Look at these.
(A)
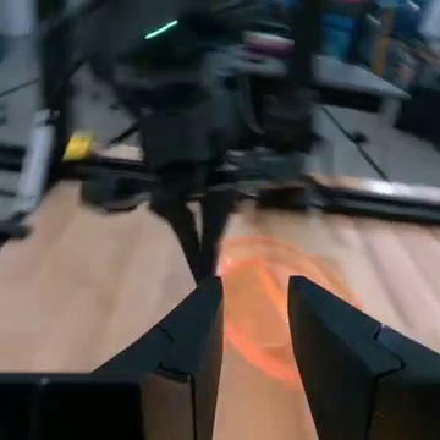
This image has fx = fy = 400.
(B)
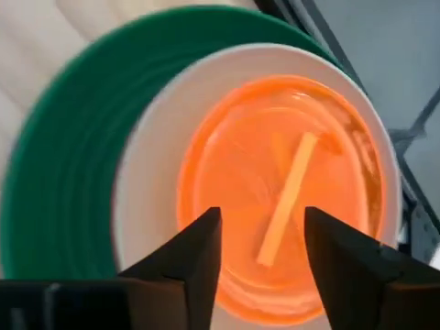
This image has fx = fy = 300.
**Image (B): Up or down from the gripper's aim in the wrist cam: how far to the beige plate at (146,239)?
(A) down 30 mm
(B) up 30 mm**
A

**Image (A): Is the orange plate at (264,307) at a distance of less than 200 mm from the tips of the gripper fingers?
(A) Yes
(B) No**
B

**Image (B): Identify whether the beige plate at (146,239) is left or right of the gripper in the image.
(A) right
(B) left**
B

